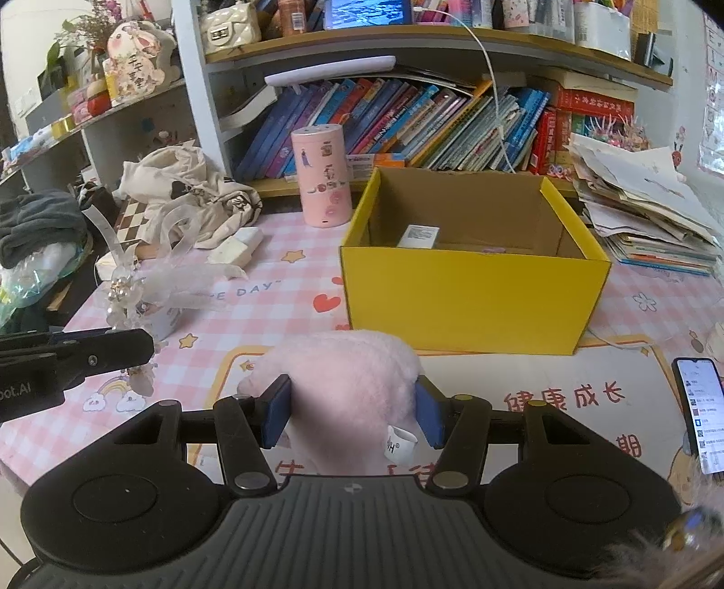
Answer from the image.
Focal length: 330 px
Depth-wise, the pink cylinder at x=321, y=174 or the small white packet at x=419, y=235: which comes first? small white packet
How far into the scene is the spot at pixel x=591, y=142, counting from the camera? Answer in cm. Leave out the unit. 49.6
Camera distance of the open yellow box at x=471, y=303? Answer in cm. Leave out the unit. 28.7
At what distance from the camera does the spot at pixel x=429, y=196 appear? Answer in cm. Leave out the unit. 44.3
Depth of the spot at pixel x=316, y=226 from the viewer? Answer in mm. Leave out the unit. 568
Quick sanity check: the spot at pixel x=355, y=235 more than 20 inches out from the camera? No.
